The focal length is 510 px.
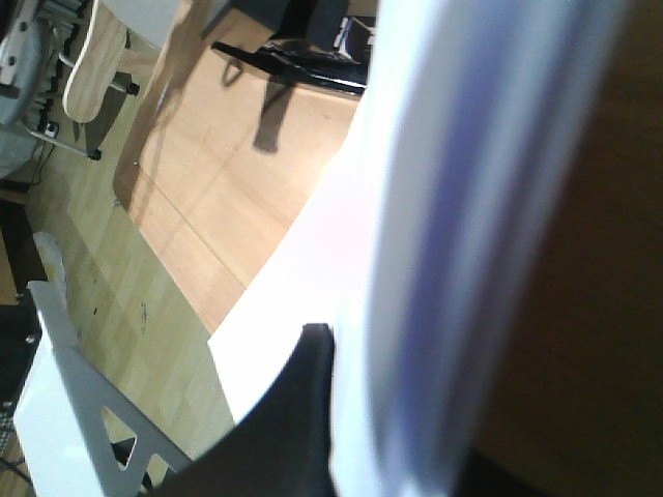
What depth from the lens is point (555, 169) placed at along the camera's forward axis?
185 mm

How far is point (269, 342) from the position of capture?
275mm

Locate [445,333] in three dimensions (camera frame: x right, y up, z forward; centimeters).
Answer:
(3.0, -2.7, 13.6)

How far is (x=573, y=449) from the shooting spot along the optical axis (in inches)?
6.52

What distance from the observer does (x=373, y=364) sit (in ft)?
0.32

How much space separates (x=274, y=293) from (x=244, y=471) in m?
0.23

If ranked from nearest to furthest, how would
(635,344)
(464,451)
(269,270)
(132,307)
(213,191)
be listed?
1. (464,451)
2. (635,344)
3. (269,270)
4. (213,191)
5. (132,307)

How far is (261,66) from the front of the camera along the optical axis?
1.049 feet

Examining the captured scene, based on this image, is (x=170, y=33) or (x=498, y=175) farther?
(x=170, y=33)

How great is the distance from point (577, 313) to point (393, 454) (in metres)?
0.14

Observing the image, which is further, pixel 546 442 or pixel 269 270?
pixel 269 270

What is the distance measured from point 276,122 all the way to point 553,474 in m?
0.24

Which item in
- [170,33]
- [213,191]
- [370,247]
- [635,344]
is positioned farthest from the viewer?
[170,33]

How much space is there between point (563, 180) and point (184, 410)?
1.49m

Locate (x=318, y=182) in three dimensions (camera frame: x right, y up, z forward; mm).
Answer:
(-7, 28, 282)

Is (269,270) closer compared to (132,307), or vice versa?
(269,270)

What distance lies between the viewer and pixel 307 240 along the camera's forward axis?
27.4cm

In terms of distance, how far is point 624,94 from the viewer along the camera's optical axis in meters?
0.18

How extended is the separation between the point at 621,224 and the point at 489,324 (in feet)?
0.18

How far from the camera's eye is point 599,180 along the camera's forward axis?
183 mm

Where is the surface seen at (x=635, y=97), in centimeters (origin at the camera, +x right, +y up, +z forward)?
(10.5, 4.7, 17.9)

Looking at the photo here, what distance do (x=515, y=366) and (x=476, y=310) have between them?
0.03 metres

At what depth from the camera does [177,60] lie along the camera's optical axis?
0.44m
